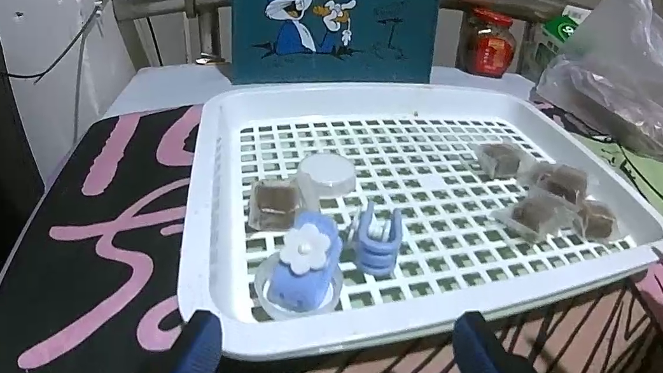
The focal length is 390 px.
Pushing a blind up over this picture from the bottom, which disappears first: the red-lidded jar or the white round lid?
The white round lid.

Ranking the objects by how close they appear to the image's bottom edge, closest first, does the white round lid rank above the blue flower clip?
No.

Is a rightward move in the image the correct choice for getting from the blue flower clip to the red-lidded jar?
Yes.

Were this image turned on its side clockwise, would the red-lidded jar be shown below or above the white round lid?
Below.

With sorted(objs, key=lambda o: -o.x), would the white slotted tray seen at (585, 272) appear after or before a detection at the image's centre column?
Before.

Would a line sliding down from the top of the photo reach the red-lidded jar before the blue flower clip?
Yes.

